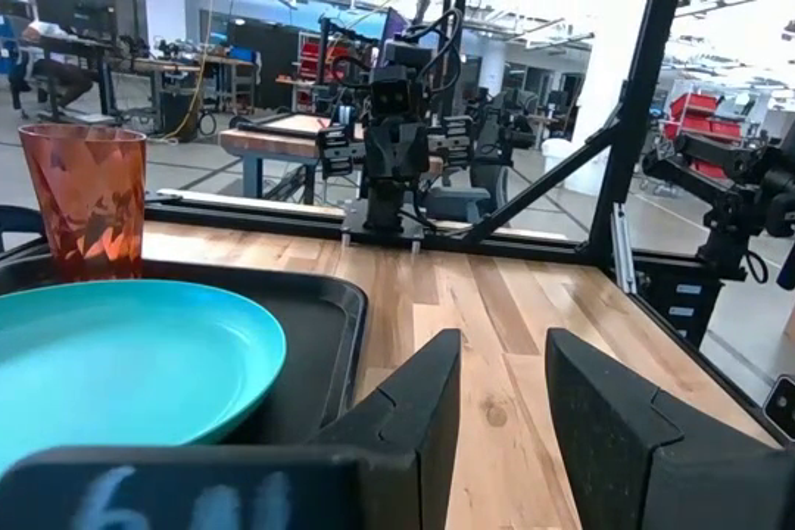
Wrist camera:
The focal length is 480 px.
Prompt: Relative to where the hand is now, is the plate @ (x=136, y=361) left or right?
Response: left

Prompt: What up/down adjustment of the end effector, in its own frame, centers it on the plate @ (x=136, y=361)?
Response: 14.1 cm down

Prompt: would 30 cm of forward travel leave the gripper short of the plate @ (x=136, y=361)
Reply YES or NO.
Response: NO

